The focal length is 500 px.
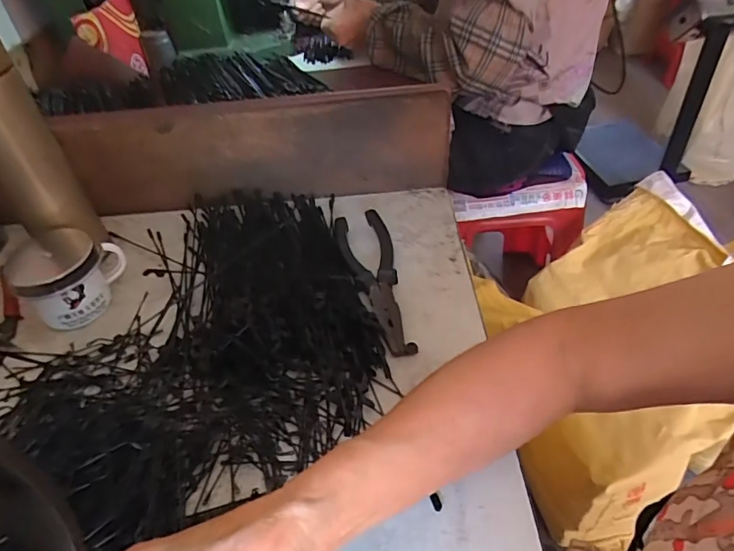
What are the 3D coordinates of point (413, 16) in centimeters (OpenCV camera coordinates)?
(7.4, -40.9, 79.3)

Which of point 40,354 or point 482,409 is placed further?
point 40,354

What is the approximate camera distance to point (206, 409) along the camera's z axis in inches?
15.30

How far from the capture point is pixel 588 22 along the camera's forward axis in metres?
0.81

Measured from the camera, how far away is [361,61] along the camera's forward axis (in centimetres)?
86.2

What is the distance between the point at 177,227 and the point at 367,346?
0.28m

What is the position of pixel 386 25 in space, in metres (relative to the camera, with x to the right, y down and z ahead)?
(0.033, -0.406, 0.820)

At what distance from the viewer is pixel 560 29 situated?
2.619 feet

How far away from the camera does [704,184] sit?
69.13 inches

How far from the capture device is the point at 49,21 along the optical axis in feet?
2.42

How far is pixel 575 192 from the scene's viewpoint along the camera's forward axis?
3.258 ft

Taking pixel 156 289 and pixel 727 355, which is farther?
pixel 156 289

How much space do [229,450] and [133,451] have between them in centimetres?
6.5

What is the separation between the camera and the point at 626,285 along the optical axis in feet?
3.12

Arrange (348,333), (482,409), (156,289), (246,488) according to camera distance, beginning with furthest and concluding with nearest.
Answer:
(156,289), (348,333), (246,488), (482,409)

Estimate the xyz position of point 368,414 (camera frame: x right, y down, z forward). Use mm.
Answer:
(1, 104, 374)

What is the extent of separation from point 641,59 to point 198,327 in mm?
2428

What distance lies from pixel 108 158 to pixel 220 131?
5.10 inches

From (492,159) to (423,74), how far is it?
207 millimetres

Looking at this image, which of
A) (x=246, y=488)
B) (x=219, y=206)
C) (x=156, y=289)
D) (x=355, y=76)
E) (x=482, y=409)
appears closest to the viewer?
(x=482, y=409)

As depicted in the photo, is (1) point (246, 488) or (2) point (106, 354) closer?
(1) point (246, 488)

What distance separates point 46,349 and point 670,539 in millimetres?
482

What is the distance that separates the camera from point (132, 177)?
56.3 cm
